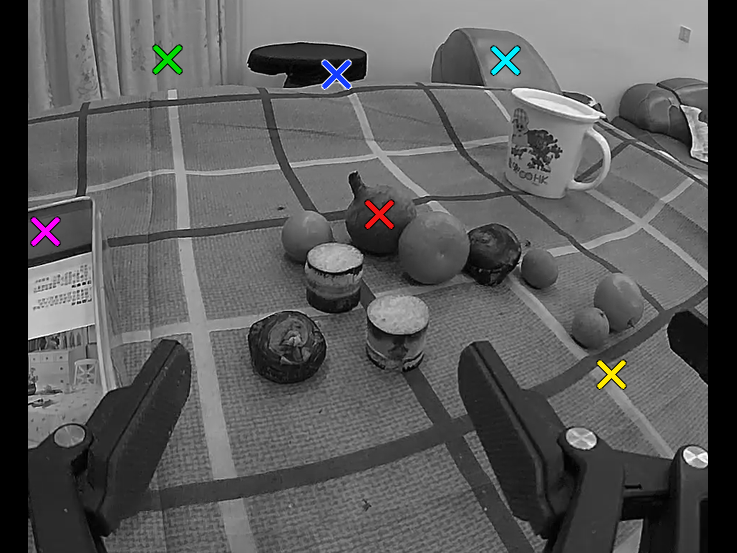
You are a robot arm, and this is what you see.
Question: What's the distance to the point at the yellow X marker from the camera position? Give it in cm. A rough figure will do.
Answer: 23

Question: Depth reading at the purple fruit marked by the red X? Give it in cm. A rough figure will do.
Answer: 29

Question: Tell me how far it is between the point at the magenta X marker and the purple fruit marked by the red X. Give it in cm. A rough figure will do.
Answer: 24

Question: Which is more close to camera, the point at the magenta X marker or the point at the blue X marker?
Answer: point at the magenta X marker

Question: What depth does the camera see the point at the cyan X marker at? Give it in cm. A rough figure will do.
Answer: 134

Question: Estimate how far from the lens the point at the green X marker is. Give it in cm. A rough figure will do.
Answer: 165

